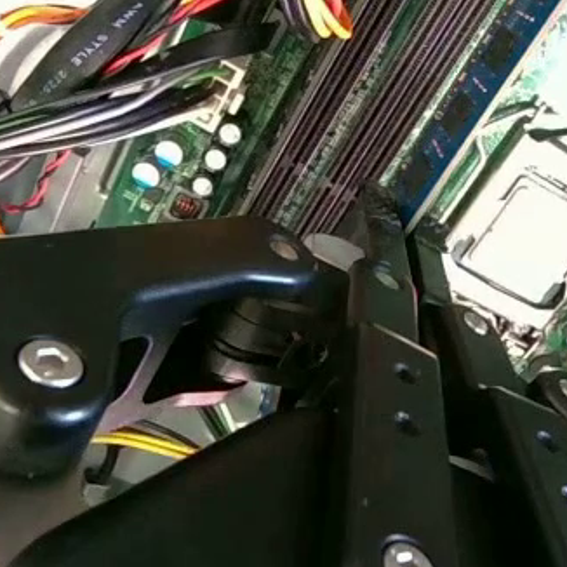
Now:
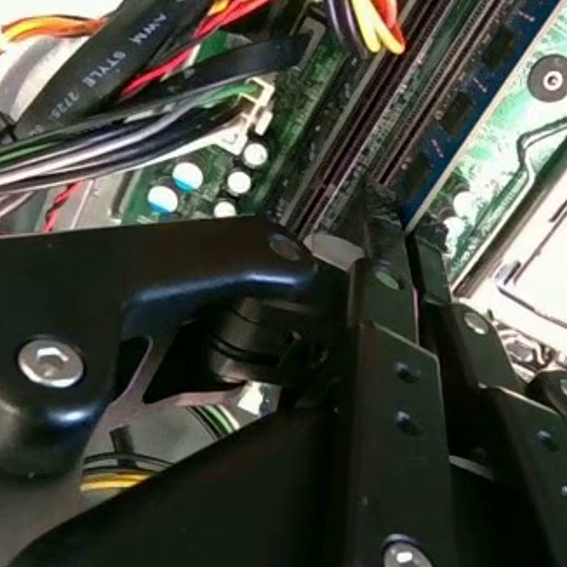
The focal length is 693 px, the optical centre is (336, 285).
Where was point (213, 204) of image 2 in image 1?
[191, 180]
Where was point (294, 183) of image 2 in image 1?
[264, 159]
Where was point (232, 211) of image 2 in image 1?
[209, 187]
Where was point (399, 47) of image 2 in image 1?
[345, 33]
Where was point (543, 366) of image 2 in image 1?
[498, 335]
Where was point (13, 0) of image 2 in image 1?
out of view
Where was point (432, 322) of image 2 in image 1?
on the gripper
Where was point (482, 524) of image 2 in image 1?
on the gripper
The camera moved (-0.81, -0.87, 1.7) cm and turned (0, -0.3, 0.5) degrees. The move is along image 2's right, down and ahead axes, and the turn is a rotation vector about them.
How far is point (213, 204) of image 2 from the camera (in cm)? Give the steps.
Same point in image 1: (191, 180)
Lens distortion: small
Corrected for the turn = (191, 180) rotated by (0, 0.3, -0.5) degrees = (194, 181)
Shift in y = 181 - 204 = -23 px
Pixels from centre = 181 - 285 = -104 px
Depth = (focal length * move down - pixels from centre * move ahead) / shift = (693 * (-0.87) - (-104) * 1.7) / (-23) = (-602.91 - (-176.8)) / (-23) = -426.11 / (-23) = 18.5 cm
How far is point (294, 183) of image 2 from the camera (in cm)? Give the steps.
Same point in image 1: (264, 159)
Lens distortion: small
Corrected for the turn = (264, 159) rotated by (0, 0.3, -0.5) degrees = (267, 160)
Shift in x = 267 - 294 = -27 px
Pixels from centre = 267 - 336 = -69 px
Depth = (focal length * move right - pixels from centre * move ahead) / shift = (693 * (-0.81) - (-69) * 1.7) / (-27) = (-561.33 - (-117.3)) / (-27) = -444.03 / (-27) = 16.4 cm
